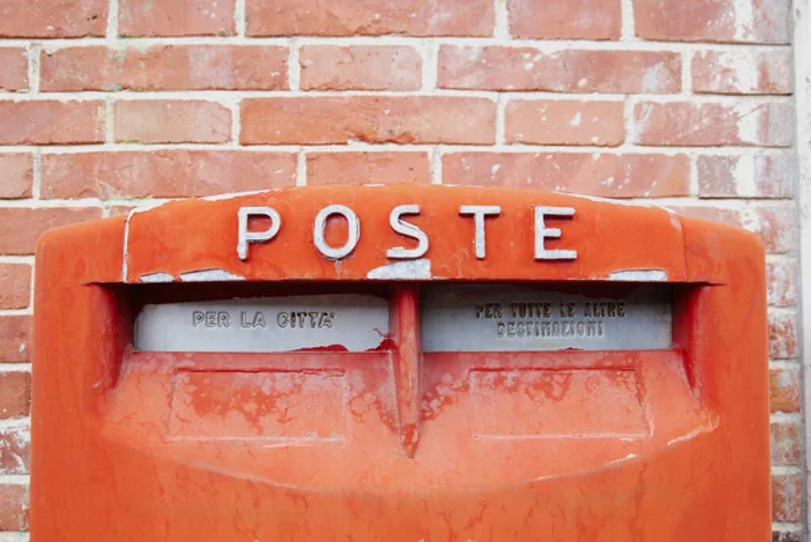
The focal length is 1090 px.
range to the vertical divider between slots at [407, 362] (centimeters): 74
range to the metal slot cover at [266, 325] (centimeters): 77
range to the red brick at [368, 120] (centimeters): 106
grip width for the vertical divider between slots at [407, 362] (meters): 0.02
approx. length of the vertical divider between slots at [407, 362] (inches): 5
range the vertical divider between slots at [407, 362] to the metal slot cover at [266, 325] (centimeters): 11
